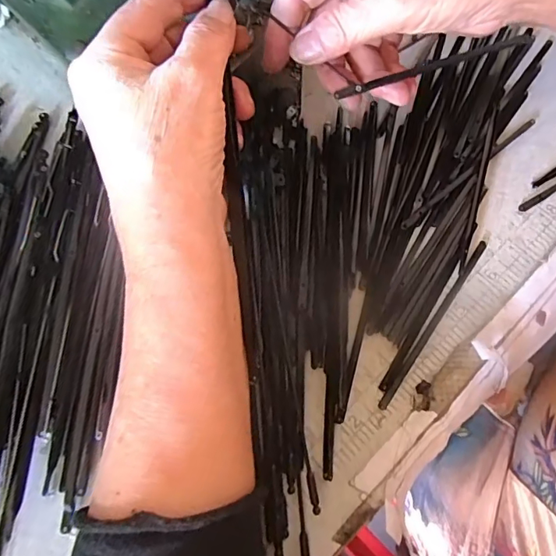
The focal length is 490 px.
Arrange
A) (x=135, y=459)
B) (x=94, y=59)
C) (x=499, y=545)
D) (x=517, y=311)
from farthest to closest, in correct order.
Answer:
1. (x=499, y=545)
2. (x=517, y=311)
3. (x=94, y=59)
4. (x=135, y=459)

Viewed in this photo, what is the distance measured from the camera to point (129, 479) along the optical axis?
0.178 meters

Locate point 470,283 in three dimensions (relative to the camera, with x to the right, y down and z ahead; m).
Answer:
(0.101, 0.003, 0.246)

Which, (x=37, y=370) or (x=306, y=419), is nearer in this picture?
(x=306, y=419)

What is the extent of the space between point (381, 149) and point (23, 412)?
230 millimetres

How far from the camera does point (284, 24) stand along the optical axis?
0.782ft

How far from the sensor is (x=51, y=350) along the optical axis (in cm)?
27.7

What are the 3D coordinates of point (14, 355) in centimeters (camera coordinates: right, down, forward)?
(-13.1, 3.8, 27.8)

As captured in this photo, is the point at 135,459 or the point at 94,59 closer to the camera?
the point at 135,459

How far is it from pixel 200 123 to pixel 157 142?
0.018 m

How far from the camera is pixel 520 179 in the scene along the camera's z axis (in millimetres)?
253

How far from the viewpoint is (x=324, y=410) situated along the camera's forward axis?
0.813 feet

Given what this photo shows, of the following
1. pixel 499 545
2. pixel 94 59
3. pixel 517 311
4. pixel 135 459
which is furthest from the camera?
pixel 499 545

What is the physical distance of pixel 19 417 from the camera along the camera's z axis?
272mm

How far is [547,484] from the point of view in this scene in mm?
292

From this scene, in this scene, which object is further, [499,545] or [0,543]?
[499,545]

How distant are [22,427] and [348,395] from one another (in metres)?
0.161

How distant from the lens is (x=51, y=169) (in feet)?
0.975

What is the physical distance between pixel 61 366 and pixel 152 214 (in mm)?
129

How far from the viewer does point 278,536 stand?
0.237 metres

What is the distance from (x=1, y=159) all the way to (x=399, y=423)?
277 millimetres

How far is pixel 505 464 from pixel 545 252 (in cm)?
18.0

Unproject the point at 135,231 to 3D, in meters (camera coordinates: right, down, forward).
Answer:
(-0.051, -0.018, 0.189)
